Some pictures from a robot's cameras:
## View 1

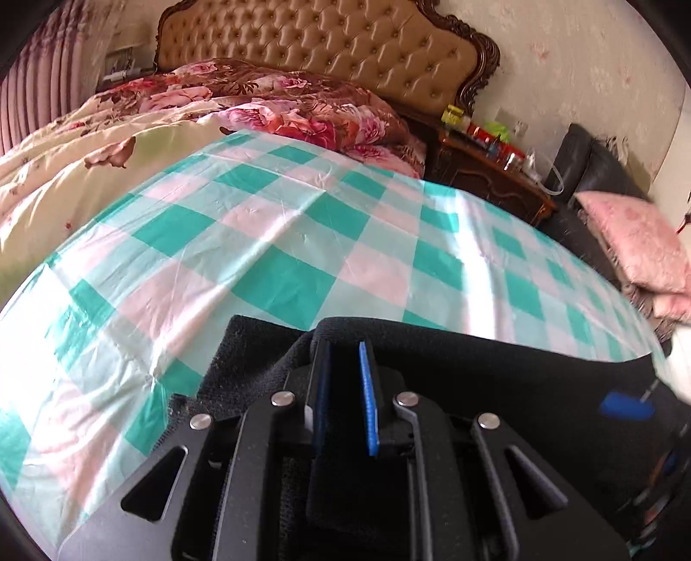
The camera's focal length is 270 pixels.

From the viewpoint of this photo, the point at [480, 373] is 13.8cm away.
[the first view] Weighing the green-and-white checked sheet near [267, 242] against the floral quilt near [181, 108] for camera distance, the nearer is the green-and-white checked sheet.
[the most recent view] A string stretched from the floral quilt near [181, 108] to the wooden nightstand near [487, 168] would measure 104.4cm.
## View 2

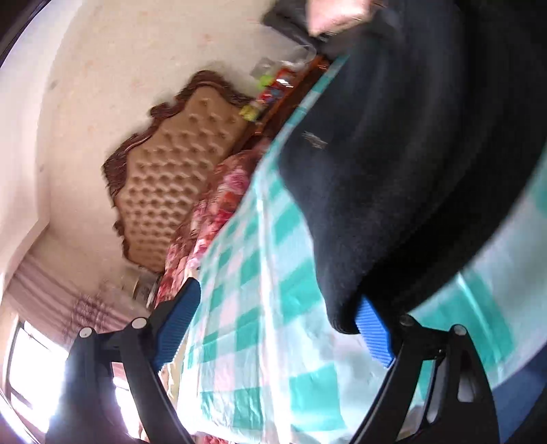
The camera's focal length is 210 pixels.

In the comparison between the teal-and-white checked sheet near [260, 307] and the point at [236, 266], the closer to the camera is the teal-and-white checked sheet near [260, 307].
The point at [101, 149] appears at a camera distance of 132.2cm.
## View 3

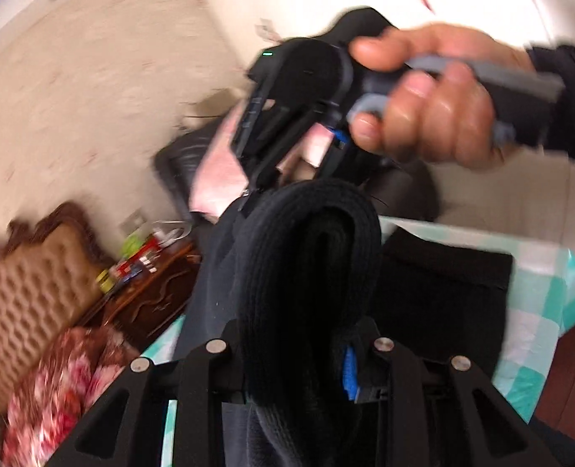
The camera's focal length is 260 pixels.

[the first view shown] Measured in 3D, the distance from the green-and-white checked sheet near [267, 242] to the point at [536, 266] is 36.2cm.
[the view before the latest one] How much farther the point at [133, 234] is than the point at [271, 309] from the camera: 156.7cm.
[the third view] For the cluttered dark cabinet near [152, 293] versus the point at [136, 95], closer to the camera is the cluttered dark cabinet near [152, 293].
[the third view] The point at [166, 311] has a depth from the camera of 103.4cm.
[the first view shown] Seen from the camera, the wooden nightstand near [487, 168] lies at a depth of 83.4cm.
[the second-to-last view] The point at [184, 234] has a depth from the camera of 145.8cm.
